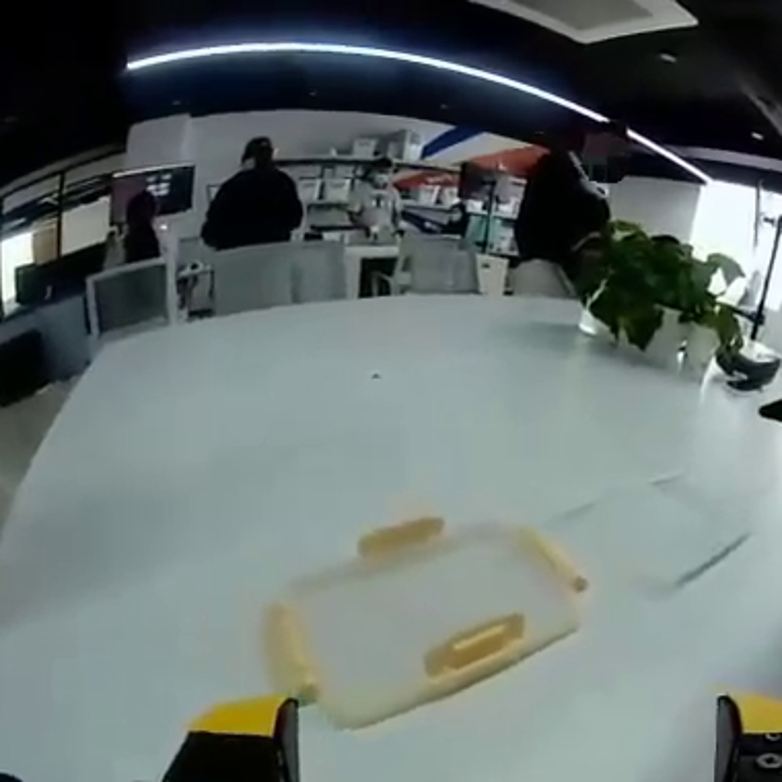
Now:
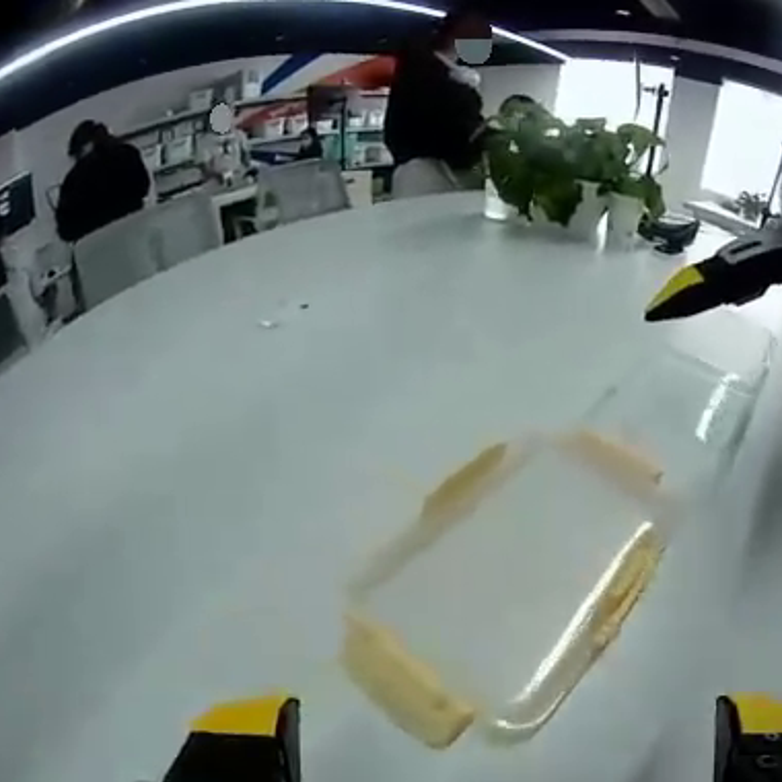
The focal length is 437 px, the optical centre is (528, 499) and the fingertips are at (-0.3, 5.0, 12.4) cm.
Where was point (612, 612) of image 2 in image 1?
[451, 668]
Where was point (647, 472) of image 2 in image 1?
[568, 579]
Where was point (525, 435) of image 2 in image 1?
[486, 520]
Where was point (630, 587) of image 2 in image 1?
[479, 656]
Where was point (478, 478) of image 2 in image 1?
[412, 543]
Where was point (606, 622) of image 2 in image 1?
[444, 674]
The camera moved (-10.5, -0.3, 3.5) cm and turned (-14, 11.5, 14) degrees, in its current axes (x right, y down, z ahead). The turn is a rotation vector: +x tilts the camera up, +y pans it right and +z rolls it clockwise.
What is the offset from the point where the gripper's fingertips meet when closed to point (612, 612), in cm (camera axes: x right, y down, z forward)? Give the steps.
Match in image 1: (451, 668)
Lens distortion: small
Corrected for the turn = (451, 668) rotated by (14, -11.5, -14) degrees = (396, 583)
Shift in x = 396 − 612 = -216 px
Pixels from centre = 396 − 528 = -132 px
Depth = (focal length × move right − pixels from centre × move ahead) / shift = (437 × (-10.5) − (-132) × 3.5) / (-216) = (-4588.5 − (-462)) / (-216) = -4126.5 / (-216) = 19.1 cm
Right of the camera ≈ 3.8 cm
Down from the camera ≈ 5.1 cm
Offset = (right, down, depth) − fingertips = (3.8, 5.1, 19.1) − (-0.3, 5.0, 12.4) = (4.1, 0.1, 6.7) cm
Between the fingers? no
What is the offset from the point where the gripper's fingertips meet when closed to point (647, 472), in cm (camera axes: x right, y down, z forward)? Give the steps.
Match in image 1: (568, 579)
Lens distortion: small
Corrected for the turn = (568, 579) rotated by (14, -11.5, -14) degrees = (485, 471)
Shift in x = 485 − 647 = -162 px
Pixels from centre = 485 − 528 = -43 px
Depth = (focal length × move right − pixels from centre × move ahead) / shift = (437 × (-10.5) − (-43) × 3.5) / (-162) = (-4588.5 − (-150.5)) / (-162) = -4438 / (-162) = 27.4 cm
Right of the camera ≈ 7.7 cm
Down from the camera ≈ -1.7 cm
Offset = (right, down, depth) − fingertips = (7.7, -1.7, 27.4) − (-0.3, 5.0, 12.4) = (8.0, -6.7, 15.0) cm
Between the fingers? no
